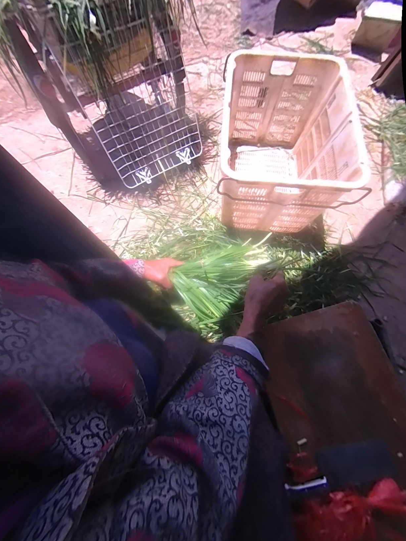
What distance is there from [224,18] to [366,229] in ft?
7.164

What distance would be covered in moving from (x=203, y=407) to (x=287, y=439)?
0.370 meters

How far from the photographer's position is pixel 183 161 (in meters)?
0.957

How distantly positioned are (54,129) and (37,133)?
11.2cm

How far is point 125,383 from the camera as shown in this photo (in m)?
0.216

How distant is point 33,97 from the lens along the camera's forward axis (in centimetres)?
122.9

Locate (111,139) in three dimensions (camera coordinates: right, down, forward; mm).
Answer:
(-376, -534, 782)

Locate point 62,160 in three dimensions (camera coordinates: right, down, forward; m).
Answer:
(-0.810, -0.624, 1.081)

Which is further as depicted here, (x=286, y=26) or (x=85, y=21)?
(x=286, y=26)

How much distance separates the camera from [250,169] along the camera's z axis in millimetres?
1133

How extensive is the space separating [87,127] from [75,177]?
364 mm

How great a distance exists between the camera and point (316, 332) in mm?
547

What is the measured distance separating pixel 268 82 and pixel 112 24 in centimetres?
68.0

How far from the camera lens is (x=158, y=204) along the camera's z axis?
1.017 m

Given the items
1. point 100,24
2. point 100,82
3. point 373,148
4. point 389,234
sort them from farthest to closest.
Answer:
point 373,148 → point 389,234 → point 100,82 → point 100,24

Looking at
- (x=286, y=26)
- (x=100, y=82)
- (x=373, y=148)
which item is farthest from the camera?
(x=286, y=26)

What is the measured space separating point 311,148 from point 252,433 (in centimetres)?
129.7

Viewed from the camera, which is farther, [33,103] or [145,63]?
[33,103]

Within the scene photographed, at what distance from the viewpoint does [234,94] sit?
3.196ft

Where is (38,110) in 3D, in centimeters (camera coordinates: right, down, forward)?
(-108.4, -105.1, 124.8)

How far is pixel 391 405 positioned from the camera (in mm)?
498

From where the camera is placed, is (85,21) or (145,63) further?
(145,63)

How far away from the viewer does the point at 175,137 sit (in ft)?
2.969
